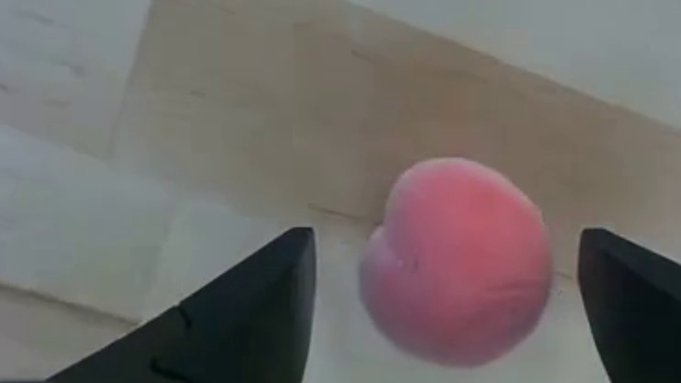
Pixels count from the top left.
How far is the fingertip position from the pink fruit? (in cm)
0.8 centimeters.
